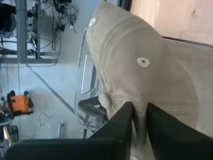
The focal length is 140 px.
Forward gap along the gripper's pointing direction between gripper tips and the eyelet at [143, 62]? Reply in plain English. In the gripper's forward direction, the gap from the tips to the eyelet at [143, 62] measures 0.6 centimeters.
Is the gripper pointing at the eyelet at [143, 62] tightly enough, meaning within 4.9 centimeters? Yes.
